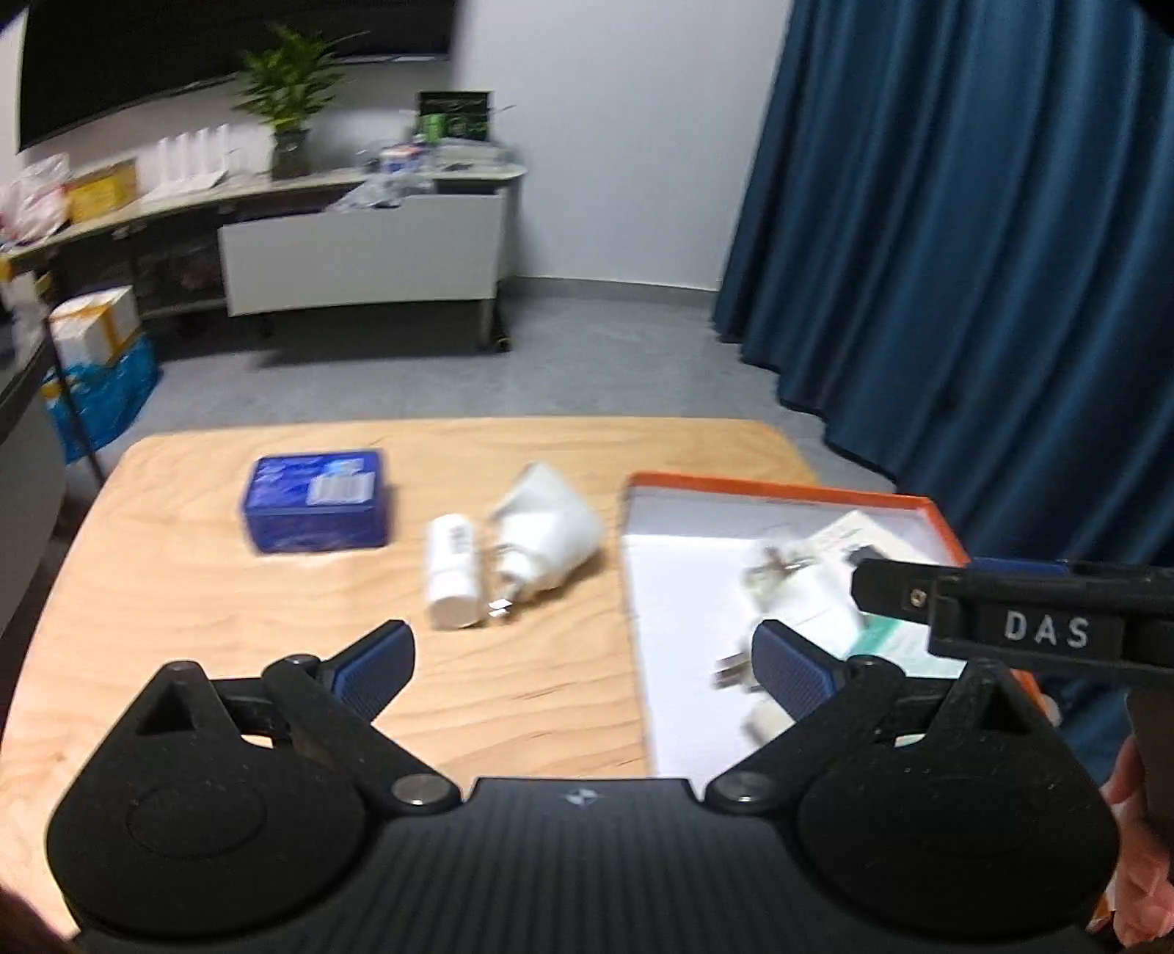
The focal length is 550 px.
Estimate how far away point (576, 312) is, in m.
1.515
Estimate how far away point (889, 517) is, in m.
0.339
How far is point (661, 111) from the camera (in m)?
1.211
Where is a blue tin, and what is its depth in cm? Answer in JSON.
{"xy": [315, 499], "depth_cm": 27.6}
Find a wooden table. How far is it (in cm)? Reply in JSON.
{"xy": [183, 587], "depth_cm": 24.8}
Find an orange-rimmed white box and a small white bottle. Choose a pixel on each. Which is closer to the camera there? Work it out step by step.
Orange-rimmed white box: at (792, 491), depth ≈ 32.0 cm
Small white bottle: at (455, 569), depth ≈ 25.9 cm
Compare the depths: 25.9 < 32.0
Answer: small white bottle
